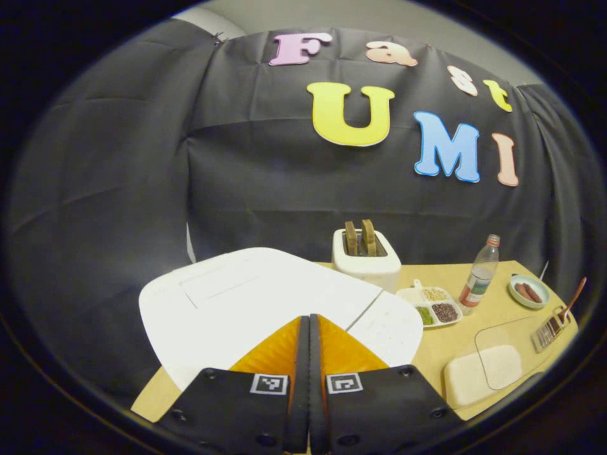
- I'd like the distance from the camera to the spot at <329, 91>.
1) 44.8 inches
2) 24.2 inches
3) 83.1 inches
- 2
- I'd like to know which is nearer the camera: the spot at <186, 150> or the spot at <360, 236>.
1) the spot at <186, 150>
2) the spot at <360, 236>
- 2
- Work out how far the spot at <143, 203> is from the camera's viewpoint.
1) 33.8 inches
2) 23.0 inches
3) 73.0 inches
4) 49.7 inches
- 2
